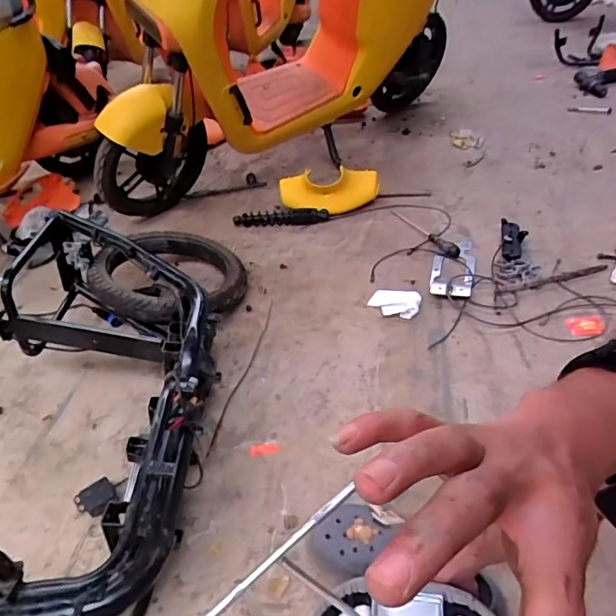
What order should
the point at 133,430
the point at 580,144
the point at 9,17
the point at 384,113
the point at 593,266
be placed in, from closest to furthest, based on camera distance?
the point at 133,430 → the point at 593,266 → the point at 9,17 → the point at 580,144 → the point at 384,113

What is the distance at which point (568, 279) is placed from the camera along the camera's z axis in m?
1.147

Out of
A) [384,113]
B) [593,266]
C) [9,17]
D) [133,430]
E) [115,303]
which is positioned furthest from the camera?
[384,113]

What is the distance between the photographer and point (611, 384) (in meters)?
0.285

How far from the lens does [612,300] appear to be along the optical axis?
1070 mm

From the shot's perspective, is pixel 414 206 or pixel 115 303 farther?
pixel 414 206

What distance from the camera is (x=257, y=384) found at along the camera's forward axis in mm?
1005

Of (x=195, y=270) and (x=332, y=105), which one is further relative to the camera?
(x=332, y=105)

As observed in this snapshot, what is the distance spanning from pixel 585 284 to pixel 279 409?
2.476 feet

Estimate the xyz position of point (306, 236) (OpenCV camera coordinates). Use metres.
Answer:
(-0.003, -0.205, 1.413)

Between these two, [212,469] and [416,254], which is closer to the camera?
[212,469]

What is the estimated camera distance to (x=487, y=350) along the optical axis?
100.0cm

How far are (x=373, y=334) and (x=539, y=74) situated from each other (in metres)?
1.942

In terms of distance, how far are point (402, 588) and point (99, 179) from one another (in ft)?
4.788

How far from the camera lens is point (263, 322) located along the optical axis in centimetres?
114.9

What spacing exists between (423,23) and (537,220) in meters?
0.984

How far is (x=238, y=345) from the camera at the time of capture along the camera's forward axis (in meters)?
1.078

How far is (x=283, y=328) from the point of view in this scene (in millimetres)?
1114

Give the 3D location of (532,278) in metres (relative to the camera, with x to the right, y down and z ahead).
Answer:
(0.532, -0.070, 1.162)

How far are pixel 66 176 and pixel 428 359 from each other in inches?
62.87

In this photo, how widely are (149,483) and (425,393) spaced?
54.0 centimetres

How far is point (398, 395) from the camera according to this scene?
949mm

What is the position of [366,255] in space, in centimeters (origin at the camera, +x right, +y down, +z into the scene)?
(15.2, -13.7, 128.4)
